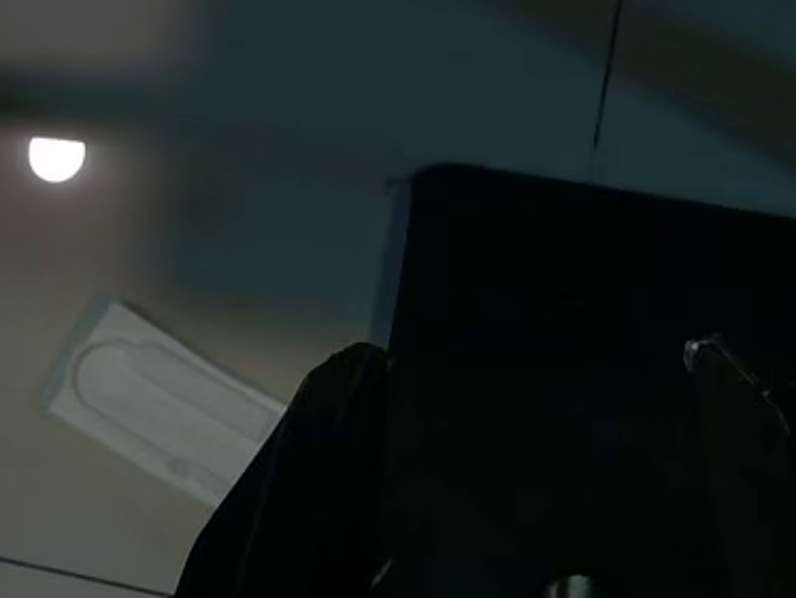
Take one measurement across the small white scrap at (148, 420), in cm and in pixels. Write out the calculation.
Actual span ≈ 9.7 cm
Endpoints: (126, 457), (190, 354)
Apparent span = √((190 - 126)² + (457 - 354)²) = 121 px
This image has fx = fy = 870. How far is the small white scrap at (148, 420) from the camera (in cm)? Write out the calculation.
Depth = focal length · actual span / apparent span = 870 · 9.7 / 121 = 69.7 cm
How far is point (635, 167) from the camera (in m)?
0.715
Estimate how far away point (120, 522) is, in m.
0.694
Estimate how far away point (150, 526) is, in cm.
69.3
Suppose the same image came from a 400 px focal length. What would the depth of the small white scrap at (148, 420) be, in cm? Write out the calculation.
Depth = focal length · actual span / apparent span = 400 · 9.7 / 121 = 32.1 cm
